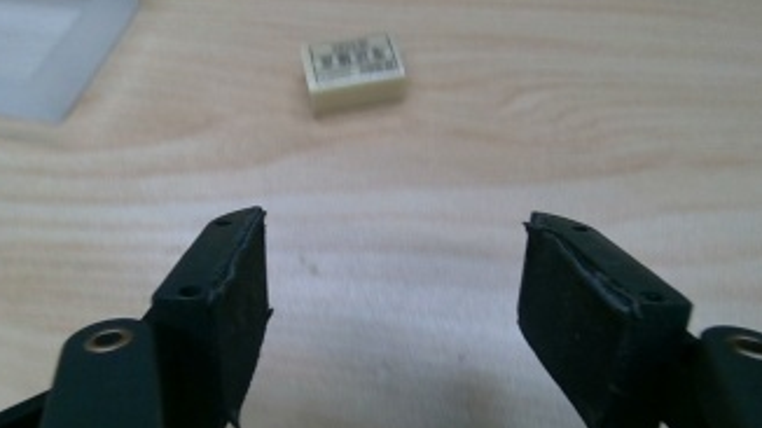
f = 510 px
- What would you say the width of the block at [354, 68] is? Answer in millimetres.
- 32 millimetres
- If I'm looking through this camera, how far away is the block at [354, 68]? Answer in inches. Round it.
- 7 inches
